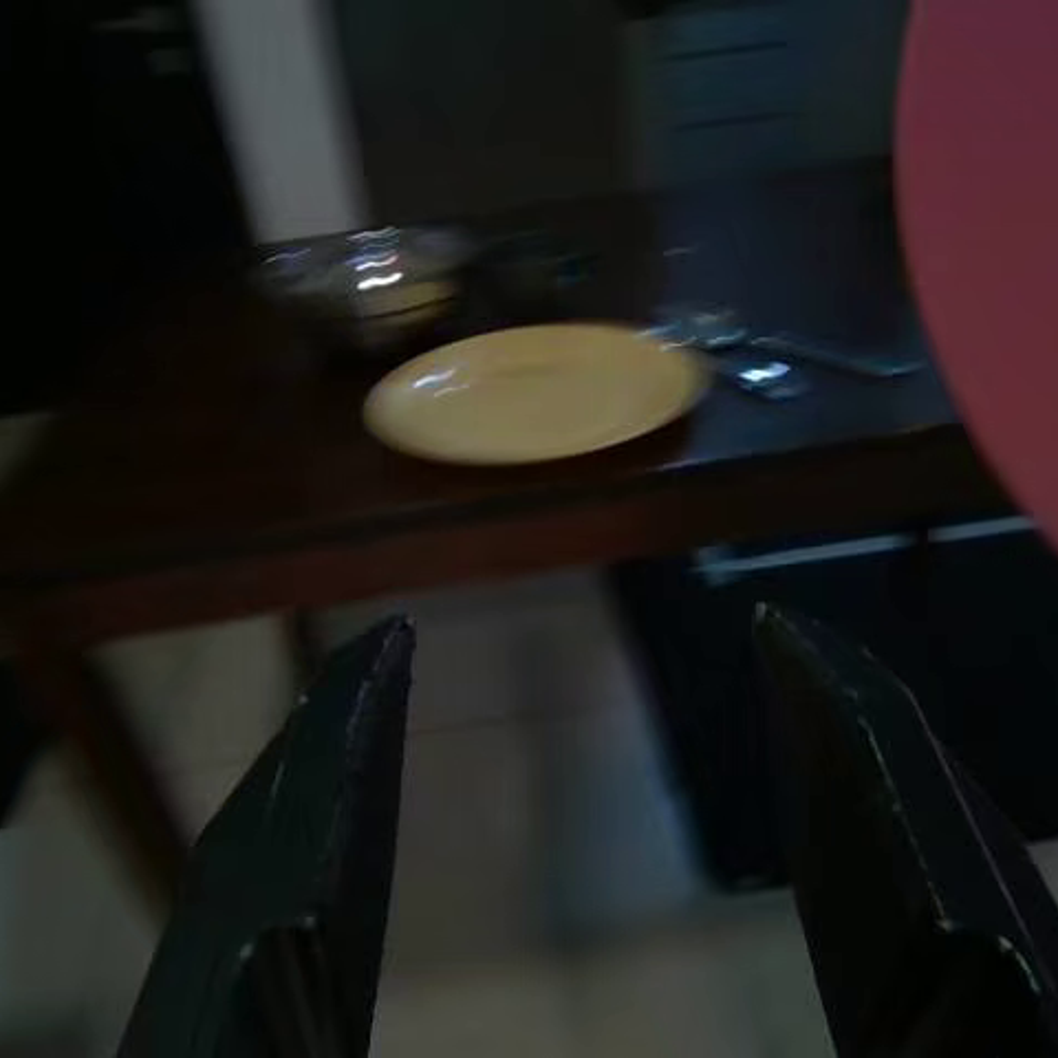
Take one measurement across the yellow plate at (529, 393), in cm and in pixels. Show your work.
Actual span ≈ 21.3 cm
Edges: (364, 415), (703, 372)
Span in pixels = √((703 − 364)² + (415 − 372)²) = 342 px
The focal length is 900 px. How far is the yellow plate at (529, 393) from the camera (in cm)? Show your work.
Depth = focal length × actual span / span in pixels = 900 × 21.3 / 342 = 56.1 cm
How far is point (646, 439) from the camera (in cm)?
51.6
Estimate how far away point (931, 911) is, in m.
0.067
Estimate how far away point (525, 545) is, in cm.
49.5
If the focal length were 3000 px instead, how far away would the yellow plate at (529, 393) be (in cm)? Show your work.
Depth = focal length × actual span / span in pixels = 3000 × 21.3 / 342 = 186.8 cm
